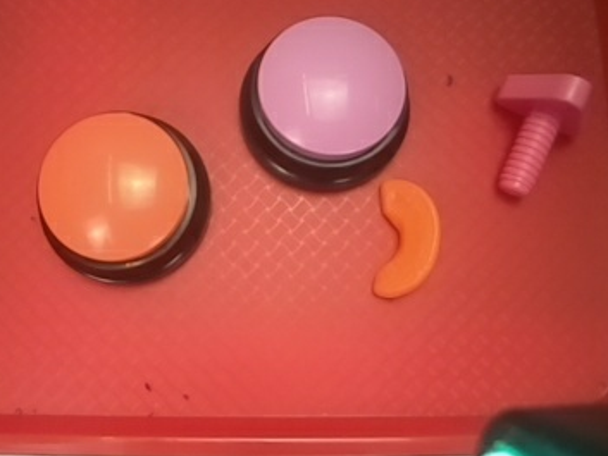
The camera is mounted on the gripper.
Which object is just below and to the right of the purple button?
The orange curved piece

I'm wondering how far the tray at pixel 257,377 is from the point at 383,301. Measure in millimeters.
77 millimetres

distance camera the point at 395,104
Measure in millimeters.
283 millimetres

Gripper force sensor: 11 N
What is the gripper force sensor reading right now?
The gripper force sensor reads 11 N.

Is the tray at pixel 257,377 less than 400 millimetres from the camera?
Yes

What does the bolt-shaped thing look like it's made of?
It seems to be made of plastic.

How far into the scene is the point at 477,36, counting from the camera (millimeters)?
335 millimetres

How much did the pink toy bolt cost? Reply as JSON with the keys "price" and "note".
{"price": null, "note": "The photo can't show what the bolt cost."}

